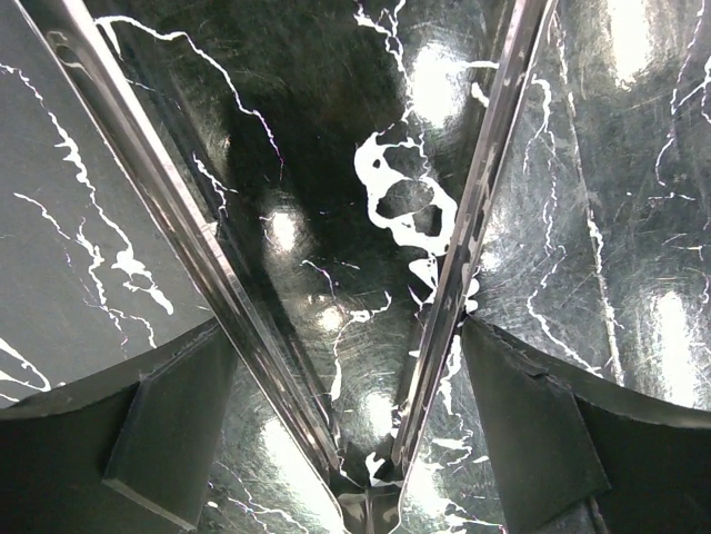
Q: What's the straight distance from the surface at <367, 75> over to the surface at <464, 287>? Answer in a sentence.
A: The direct distance between the surface at <367, 75> and the surface at <464, 287> works out to 2.9 in.
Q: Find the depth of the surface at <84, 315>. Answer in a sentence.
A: The surface at <84, 315> sits 6.0 in from the camera.
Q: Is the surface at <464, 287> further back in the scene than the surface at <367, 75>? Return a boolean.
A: True
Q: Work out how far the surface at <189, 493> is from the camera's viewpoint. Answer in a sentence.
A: The depth of the surface at <189, 493> is 4.2 in.
